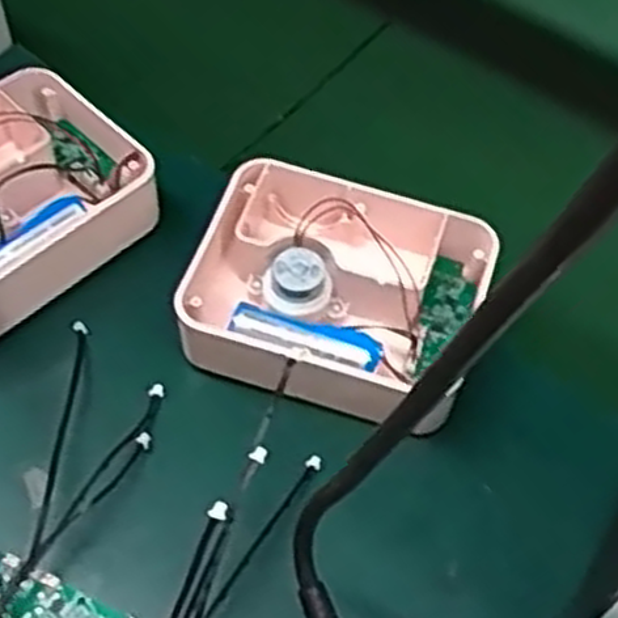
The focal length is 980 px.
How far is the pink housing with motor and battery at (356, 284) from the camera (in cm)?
44.7
